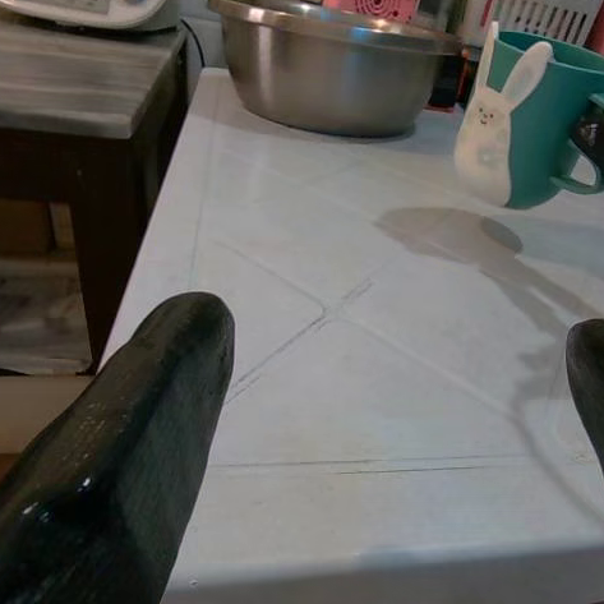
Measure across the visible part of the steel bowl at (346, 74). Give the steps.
Physical size ≈ 21.8 cm
Opposite edges: (225, 47), (429, 93)
Size in pixels = sqrt((429 - 225)^2 + (93 - 47)^2) = 209 px
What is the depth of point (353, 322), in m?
0.252
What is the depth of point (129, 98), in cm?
51.5
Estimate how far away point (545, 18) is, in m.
0.818
